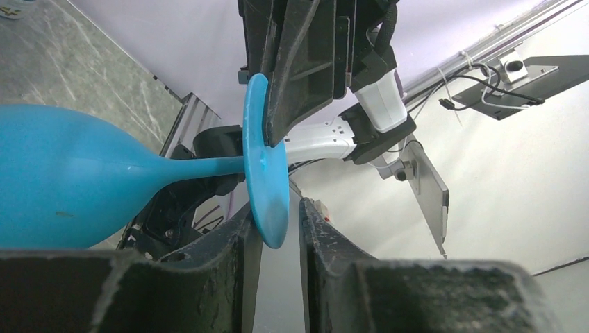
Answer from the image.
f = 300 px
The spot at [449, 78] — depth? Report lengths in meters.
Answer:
0.650 m
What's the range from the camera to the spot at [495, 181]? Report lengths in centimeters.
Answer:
121.0 cm
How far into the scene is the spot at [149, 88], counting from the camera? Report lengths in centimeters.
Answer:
56.9 cm
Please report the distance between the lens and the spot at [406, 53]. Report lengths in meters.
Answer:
0.638 m
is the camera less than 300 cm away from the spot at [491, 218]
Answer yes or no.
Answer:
Yes
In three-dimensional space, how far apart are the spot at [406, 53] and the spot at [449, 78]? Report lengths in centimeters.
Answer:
11.1 cm
